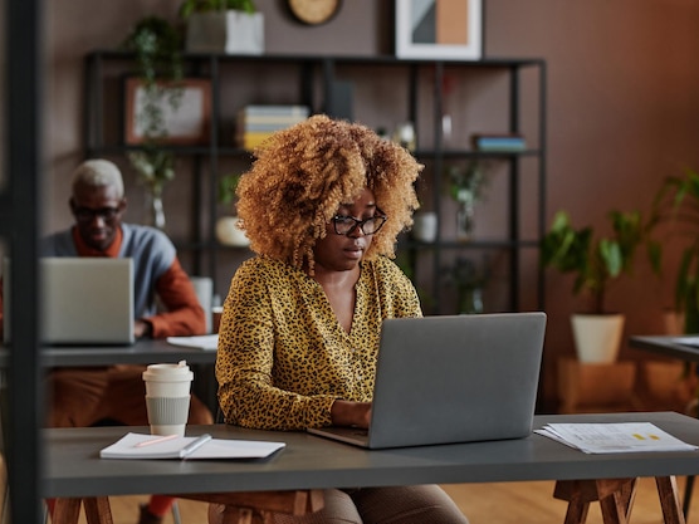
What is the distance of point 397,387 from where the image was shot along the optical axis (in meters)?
2.14

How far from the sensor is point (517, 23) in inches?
258

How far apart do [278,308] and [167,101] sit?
12.5 feet

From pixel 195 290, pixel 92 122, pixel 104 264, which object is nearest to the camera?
pixel 104 264

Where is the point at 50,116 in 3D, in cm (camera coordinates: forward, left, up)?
(618, 146, 71)

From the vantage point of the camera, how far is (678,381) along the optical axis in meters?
6.36

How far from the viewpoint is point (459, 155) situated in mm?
6431

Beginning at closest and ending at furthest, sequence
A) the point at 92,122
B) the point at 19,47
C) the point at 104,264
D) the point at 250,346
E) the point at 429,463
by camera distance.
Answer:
the point at 19,47, the point at 429,463, the point at 250,346, the point at 104,264, the point at 92,122

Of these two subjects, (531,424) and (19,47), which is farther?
(531,424)

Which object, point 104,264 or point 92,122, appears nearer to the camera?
point 104,264

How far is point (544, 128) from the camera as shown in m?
6.47

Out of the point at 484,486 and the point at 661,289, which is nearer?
the point at 484,486

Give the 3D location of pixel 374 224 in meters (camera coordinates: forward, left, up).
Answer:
(2.76, -0.05, 0.08)

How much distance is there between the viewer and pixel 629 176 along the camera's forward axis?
669cm

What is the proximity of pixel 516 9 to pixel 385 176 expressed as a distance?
159 inches

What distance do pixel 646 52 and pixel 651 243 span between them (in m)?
1.07

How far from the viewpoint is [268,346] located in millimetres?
2522

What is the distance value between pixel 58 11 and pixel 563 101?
2615mm

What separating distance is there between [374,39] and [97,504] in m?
4.35

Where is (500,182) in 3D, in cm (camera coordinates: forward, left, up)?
(664, -80, 42)

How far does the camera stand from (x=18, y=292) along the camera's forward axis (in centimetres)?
106

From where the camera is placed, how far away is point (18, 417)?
3.53 feet

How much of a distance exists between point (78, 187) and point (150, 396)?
2.01 m
